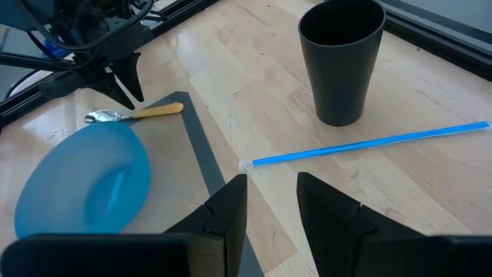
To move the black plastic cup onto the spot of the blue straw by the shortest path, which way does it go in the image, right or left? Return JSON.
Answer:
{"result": "right"}
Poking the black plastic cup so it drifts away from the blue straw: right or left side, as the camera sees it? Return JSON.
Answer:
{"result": "right"}
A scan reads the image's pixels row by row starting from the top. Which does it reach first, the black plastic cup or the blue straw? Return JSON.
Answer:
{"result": "the black plastic cup"}
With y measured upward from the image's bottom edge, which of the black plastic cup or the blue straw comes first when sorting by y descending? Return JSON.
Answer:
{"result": "the black plastic cup"}
